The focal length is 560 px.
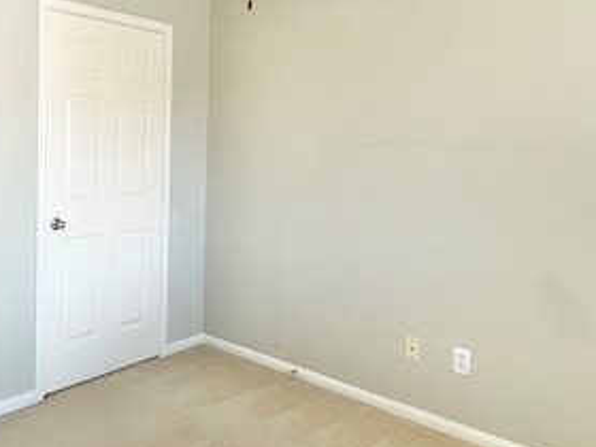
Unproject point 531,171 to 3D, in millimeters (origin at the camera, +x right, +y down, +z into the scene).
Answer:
(968, -246, 2665)

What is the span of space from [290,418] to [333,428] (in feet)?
0.69

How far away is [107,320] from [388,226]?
166 cm

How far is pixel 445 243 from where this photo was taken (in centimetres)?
290

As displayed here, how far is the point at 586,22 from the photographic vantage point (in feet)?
8.13

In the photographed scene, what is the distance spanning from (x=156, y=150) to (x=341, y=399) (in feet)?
5.79

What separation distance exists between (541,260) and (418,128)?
792 millimetres

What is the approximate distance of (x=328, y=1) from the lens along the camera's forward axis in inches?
122

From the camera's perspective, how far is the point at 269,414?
2982 millimetres

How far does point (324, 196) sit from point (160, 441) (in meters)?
1.53

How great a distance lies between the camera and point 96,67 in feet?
9.54

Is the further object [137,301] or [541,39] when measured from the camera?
[137,301]

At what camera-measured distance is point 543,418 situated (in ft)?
9.04

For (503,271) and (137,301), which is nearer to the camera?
(503,271)

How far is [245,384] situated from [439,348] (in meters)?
1.07

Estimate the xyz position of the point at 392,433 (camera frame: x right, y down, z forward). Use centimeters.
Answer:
(41, 98, 293)

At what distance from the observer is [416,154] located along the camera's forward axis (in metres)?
2.93

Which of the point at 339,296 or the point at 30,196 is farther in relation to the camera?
the point at 339,296

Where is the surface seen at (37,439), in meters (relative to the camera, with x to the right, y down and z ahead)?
(-1.20, 0.98, 2.50)

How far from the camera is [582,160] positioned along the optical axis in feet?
8.37

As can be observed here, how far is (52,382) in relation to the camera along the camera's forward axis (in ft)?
9.58
